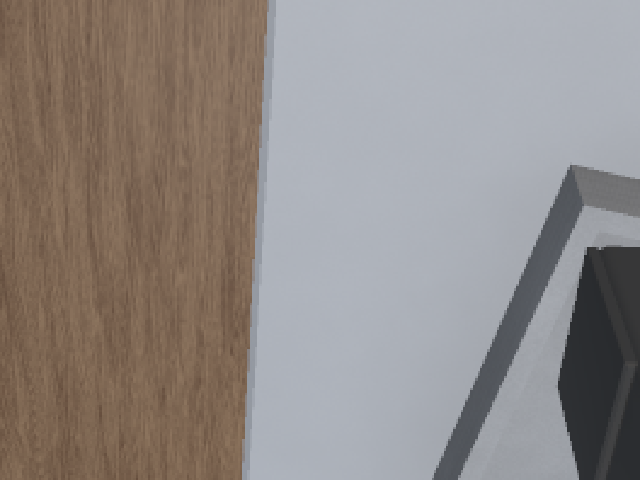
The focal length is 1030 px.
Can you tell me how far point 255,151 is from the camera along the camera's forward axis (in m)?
1.282

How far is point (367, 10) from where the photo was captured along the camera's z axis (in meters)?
0.216

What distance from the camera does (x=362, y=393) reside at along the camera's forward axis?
0.280 meters

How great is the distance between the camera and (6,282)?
1418mm

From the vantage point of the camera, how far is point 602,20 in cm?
21.5
